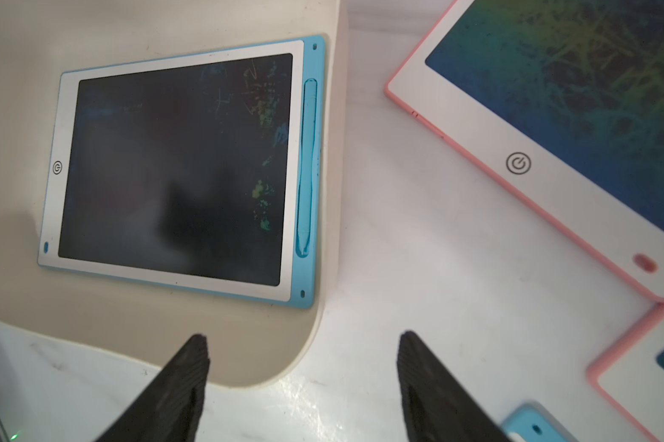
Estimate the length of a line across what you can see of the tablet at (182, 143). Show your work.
Real size ≈ 17.7 cm
Opposite edges: (176, 286), (186, 56)
Apparent size = √((186 − 176)² + (286 − 56)²) = 230 px
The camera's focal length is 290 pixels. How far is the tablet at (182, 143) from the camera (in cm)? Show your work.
Depth = focal length × real size / apparent size = 290 × 17.7 / 230 = 22.3 cm
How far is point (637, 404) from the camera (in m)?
0.15
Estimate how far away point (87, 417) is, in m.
0.26
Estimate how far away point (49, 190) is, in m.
0.28
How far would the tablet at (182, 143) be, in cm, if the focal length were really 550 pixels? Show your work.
Depth = focal length × real size / apparent size = 550 × 17.7 / 230 = 42.3 cm
